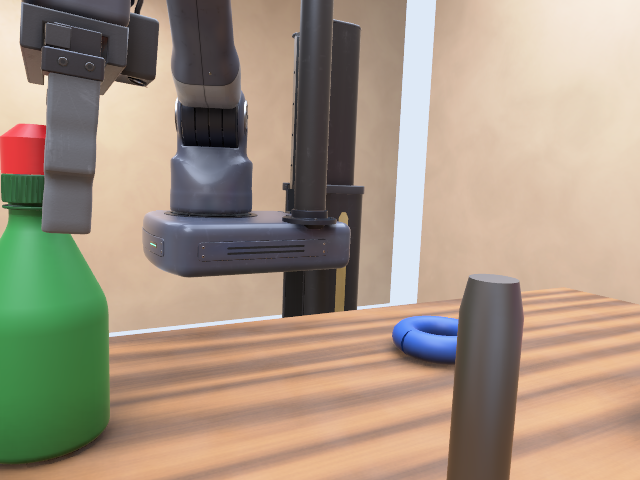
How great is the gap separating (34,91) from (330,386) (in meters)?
2.921

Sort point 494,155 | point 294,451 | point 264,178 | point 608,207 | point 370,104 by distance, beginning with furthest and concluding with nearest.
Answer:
point 370,104 → point 264,178 → point 494,155 → point 608,207 → point 294,451

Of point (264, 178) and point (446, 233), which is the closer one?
point (446, 233)

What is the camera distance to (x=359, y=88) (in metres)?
3.641

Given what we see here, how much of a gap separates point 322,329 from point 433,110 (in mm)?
2511

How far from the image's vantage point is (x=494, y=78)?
242.3 centimetres

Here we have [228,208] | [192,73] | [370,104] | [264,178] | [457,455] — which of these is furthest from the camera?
[370,104]

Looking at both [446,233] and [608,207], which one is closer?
[608,207]

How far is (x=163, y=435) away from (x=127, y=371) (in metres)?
0.115

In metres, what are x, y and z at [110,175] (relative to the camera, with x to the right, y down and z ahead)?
(-1.243, -0.383, 2.909)

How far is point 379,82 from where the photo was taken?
371.7 cm

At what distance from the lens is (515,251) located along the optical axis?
2337mm

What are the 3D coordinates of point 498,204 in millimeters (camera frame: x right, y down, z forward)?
(881, -175, 2420)

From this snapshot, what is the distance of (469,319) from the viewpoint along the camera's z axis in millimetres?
200

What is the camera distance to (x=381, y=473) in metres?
0.277

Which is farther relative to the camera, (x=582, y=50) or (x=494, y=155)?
(x=494, y=155)

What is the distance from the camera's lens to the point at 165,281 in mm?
3140

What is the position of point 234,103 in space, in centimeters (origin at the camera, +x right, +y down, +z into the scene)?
(-13.9, -22.2, 79.9)

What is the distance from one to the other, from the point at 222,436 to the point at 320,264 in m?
0.504

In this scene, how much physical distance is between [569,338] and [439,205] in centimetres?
230.5

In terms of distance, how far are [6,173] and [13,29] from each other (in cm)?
294.6

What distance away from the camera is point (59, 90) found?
0.223m

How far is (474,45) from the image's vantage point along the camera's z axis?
2531mm
